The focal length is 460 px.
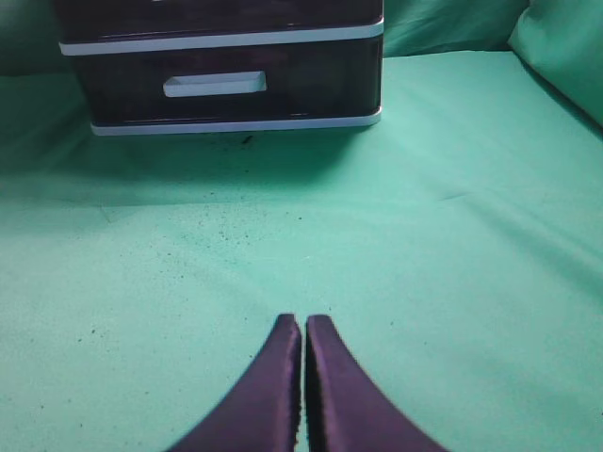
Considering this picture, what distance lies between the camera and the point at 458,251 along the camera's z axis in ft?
1.03

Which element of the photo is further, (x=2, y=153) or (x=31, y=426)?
(x=2, y=153)

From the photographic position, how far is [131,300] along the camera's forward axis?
1.010 ft

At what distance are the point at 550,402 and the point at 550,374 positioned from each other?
0.65 inches

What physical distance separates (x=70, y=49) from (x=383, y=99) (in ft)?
1.04

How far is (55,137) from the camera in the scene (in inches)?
19.55

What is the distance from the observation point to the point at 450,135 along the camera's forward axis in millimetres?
427

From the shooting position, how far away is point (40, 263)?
34.4cm

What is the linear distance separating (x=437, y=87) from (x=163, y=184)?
30.9cm

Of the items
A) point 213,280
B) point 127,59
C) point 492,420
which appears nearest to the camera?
point 492,420

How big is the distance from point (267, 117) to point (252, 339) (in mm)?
260

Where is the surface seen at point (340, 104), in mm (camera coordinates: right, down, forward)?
(37, -104, 463)

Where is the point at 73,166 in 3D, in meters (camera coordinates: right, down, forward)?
(-0.222, -0.041, 0.448)

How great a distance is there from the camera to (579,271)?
11.46 inches

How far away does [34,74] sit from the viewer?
25.18 inches

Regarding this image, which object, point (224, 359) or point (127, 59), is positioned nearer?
point (224, 359)

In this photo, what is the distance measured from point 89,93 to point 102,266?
21.9 cm

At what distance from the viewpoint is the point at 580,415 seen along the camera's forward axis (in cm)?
22.4

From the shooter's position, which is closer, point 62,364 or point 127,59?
point 62,364

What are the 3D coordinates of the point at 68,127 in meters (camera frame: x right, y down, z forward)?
(-0.258, -0.089, 0.511)

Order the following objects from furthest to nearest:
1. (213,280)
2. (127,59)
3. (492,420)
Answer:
1. (127,59)
2. (213,280)
3. (492,420)

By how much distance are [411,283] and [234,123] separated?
0.26 meters

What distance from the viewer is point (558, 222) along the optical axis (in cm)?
32.6
